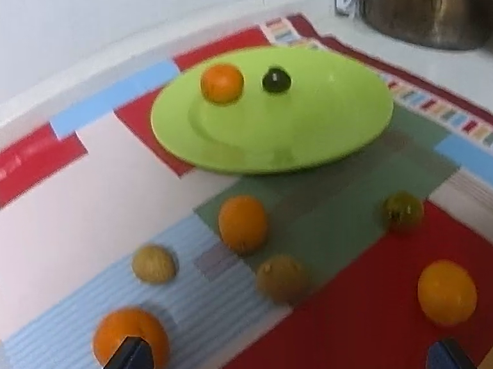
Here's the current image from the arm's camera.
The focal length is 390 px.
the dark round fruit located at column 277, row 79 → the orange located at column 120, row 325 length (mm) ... 273
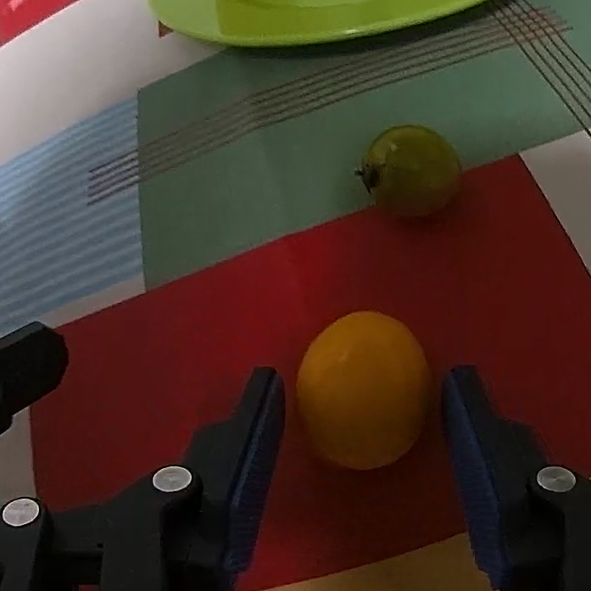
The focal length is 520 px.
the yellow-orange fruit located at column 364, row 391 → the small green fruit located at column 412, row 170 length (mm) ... 65
